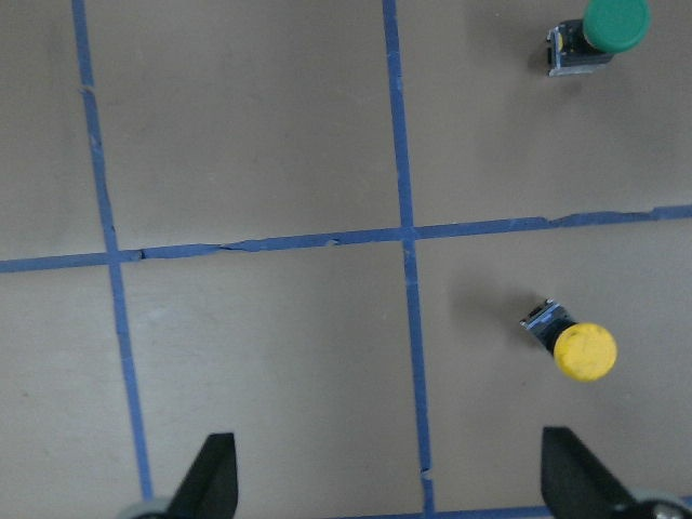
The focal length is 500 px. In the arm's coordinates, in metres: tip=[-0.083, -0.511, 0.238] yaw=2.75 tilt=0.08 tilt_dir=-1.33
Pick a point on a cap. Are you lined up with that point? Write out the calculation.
Cap: pixel (585, 351)
Going straight down, the gripper lands at: (378, 317)
Offset right in the picture ≈ 0.131 m
Offset up in the picture ≈ -0.012 m
Picture right, in the arm's axes = (cos(yaw), sin(yaw)) = (cos(2.75), sin(2.75)) = (-0.924, 0.382)
Picture up, in the arm's axes = (-sin(yaw), cos(yaw)) = (-0.382, -0.924)
Move = offset right × picture right + offset up × picture up = 0.131 × (-0.924, 0.382) + (-0.012) × (-0.382, -0.924) = (-0.116, 0.061) m
Target = tip + move = (-0.083, -0.511) + (-0.116, 0.061) = (-0.199, -0.450) m
Length of the move = √((-0.116)² + 0.061²) = 0.131 m
Lined up (within 0.02 m)? 0.131 ≥ 0.02, so no
